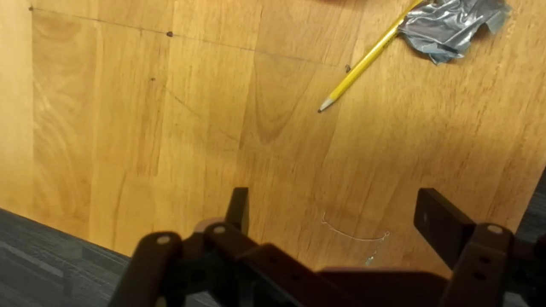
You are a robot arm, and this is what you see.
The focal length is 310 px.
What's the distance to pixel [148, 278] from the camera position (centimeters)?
8.9 centimeters.
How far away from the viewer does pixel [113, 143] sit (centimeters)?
30.5 centimeters.
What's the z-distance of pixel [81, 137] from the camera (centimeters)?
31.4 centimeters.
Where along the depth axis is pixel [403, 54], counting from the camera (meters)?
0.219 meters.
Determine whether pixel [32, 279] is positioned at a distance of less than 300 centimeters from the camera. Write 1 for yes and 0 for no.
1
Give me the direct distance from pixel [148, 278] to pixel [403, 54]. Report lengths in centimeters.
21.0 centimeters.
